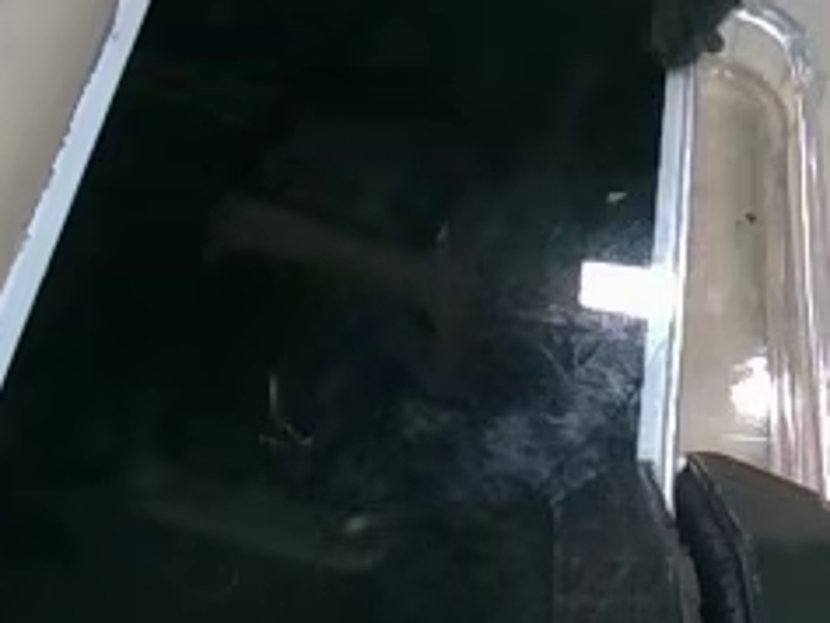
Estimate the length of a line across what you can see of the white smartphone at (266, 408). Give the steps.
Actual size ≈ 4.8 cm
Edge pixels: (1, 300), (513, 509)
Apparent size = √((513 - 1)² + (509 - 300)²) = 553 px
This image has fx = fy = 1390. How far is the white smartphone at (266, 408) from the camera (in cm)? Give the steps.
Distance from the camera = focal length · actual size / apparent size = 1390 · 4.8 / 553 = 12.1 cm
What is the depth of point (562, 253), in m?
0.12
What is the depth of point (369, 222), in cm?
12.9
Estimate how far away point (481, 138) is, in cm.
13.0
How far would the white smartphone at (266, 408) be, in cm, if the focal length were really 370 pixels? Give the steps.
Distance from the camera = focal length · actual size / apparent size = 370 · 4.8 / 553 = 3.2 cm
